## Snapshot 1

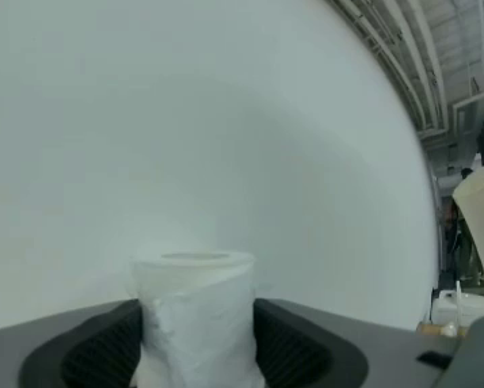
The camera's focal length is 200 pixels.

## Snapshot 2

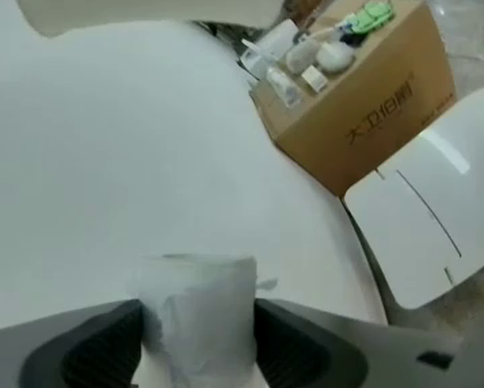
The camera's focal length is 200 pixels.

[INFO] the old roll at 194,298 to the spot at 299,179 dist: 749 mm
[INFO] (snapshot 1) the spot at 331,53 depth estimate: 503 mm
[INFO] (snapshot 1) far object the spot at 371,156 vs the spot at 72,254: the spot at 371,156
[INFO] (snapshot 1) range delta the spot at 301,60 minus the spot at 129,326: 279 mm
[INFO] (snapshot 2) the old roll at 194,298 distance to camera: 69 mm
